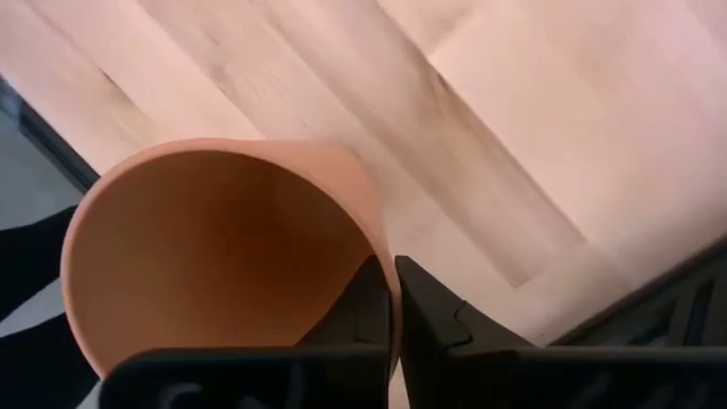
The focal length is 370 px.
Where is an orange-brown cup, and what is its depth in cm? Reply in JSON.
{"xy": [225, 231], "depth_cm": 15.4}
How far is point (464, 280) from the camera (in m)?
0.209
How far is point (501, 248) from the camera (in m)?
0.201
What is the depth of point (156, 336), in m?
0.110
